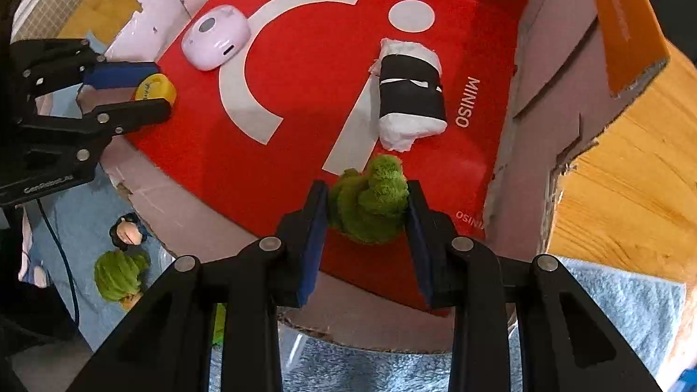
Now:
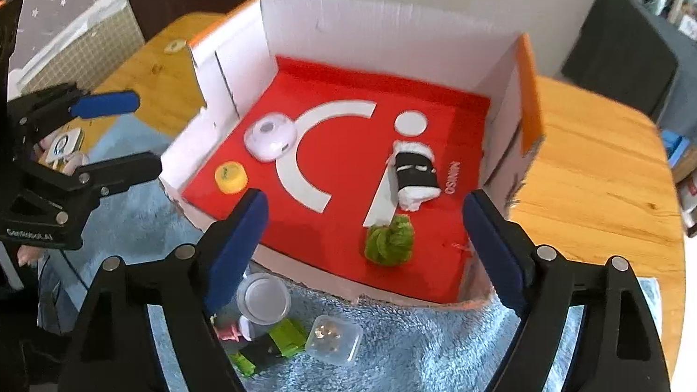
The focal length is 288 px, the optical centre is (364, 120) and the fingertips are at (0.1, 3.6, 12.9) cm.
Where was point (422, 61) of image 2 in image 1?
out of view
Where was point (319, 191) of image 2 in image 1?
[267, 112]
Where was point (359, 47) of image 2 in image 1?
out of view
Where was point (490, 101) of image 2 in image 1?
out of view
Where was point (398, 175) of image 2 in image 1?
[382, 91]
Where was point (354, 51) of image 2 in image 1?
out of view
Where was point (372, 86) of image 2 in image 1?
out of view
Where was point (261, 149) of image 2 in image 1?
[199, 54]
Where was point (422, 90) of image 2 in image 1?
out of view
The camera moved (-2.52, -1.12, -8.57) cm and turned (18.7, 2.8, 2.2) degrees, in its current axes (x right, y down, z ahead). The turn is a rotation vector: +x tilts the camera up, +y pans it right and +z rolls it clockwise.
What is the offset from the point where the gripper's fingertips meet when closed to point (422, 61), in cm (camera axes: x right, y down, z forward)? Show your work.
In image 1: out of view, so can't triangulate
Depth ≈ 26.9 cm
Right of the camera ≈ 5.5 cm
Down from the camera ≈ -5.7 cm
Offset = (right, down, depth) − fingertips = (5.5, -5.7, 26.9) − (0.1, 3.6, 12.9) = (5.4, -9.3, 14.0) cm
Is that point where the fingertips would close? no
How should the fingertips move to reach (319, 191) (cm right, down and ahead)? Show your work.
In image 1: (267, 112)
Lens distortion: small
Without the rotation = (267, 112) rotated by (-18.7, -2.8, -2.2) degrees = (247, 214)
Parallax in x = 247 − 319 = -72 px
Pixels from centre = 247 − 364 = -117 px
Depth = (focal length × move right − pixels from centre × move ahead) / parallax = (288 × (-2.52) − (-117) × (-8.57)) / (-72) = (-725.76 − 1002.69) / (-72) = -1728.45 / (-72) = 24.0 cm
Right of the camera ≈ -3.9 cm
Down from the camera ≈ 6.0 cm
Offset = (right, down, depth) − fingertips = (-3.9, 6.0, 24.0) − (0.1, 3.6, 12.9) = (-4.0, 2.4, 11.1) cm
Is that point where the fingertips would close? no
